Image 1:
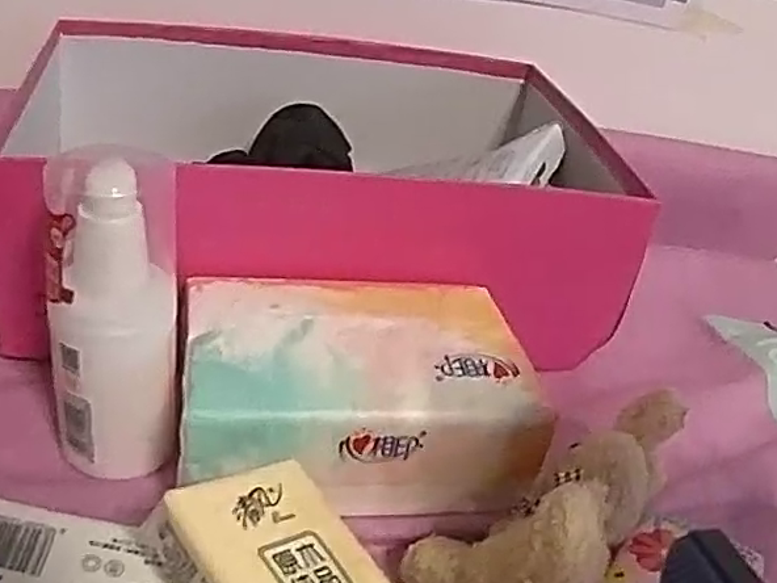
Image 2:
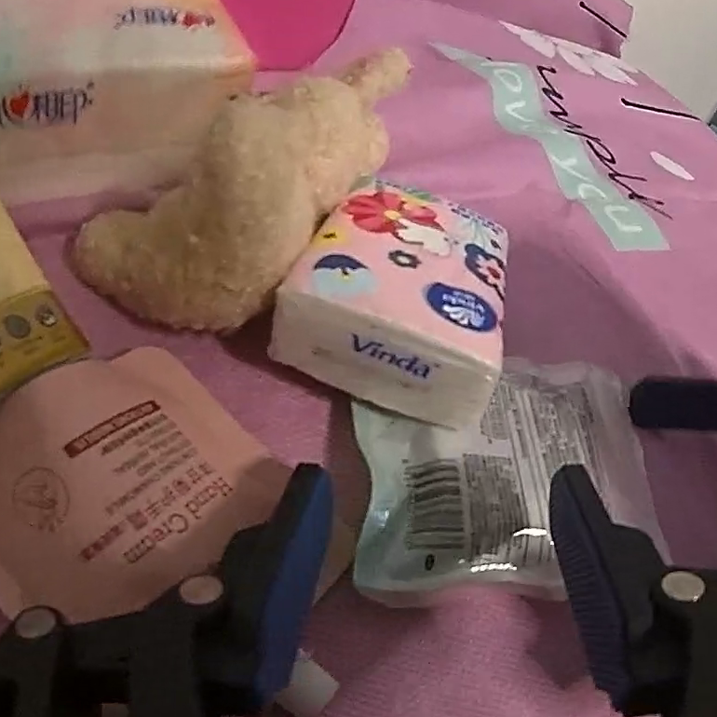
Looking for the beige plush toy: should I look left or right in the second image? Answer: left
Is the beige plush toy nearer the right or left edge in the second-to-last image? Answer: right
